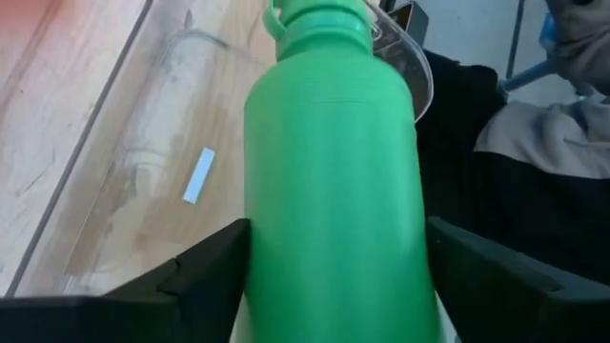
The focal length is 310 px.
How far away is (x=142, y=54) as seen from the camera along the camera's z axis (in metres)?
0.221

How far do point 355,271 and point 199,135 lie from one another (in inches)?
7.68

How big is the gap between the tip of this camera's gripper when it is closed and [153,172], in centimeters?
16.7

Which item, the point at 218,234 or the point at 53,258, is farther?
the point at 53,258

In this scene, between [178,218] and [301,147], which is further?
[178,218]

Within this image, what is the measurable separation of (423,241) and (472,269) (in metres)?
0.019

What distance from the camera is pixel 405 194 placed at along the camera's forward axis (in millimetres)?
92

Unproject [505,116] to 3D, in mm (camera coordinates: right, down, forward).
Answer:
(299, -88, 462)

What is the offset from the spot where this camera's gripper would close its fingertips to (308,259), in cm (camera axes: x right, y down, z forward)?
(-1.0, 0.4, -2.6)

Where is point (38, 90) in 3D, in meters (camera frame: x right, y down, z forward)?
(-0.167, -0.053, 0.190)

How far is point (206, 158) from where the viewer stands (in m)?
0.243

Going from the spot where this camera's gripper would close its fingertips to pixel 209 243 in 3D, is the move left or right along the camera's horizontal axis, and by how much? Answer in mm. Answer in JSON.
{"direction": "left", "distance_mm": 37}

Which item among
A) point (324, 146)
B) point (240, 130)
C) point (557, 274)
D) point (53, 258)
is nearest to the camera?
point (557, 274)

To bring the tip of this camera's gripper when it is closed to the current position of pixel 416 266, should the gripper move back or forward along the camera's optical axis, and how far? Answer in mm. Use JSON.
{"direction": "back", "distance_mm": 22}

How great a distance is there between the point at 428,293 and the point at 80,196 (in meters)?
0.214

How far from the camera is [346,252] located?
8.3 cm

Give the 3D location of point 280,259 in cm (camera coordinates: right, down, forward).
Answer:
(-0.7, 2.4, 8.6)

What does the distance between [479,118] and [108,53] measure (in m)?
0.502

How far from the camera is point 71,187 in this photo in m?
0.197

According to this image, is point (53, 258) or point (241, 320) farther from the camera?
point (53, 258)

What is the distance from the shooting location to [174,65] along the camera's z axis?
0.765ft

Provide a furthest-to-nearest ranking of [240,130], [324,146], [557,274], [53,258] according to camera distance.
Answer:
[240,130], [53,258], [324,146], [557,274]

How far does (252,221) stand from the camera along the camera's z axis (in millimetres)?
97

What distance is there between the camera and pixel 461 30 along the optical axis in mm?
1456

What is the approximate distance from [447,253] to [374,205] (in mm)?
26

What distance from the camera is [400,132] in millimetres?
96

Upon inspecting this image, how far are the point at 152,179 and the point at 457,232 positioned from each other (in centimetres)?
20.6
